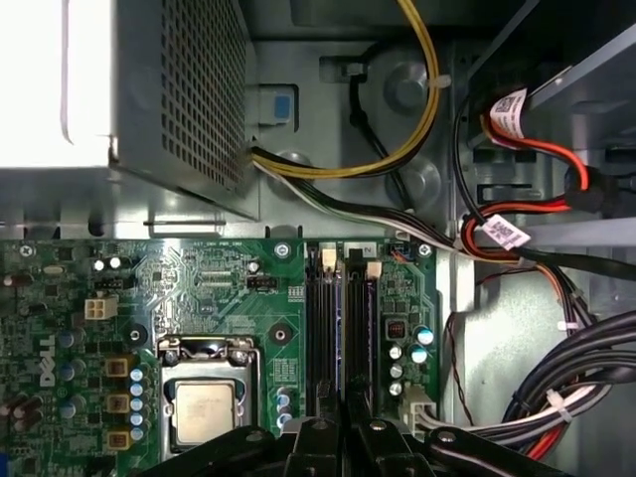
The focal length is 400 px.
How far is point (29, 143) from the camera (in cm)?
6.1
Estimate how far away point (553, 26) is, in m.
0.133
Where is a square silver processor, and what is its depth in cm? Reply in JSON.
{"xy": [204, 402], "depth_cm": 19.5}
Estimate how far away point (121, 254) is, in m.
0.202
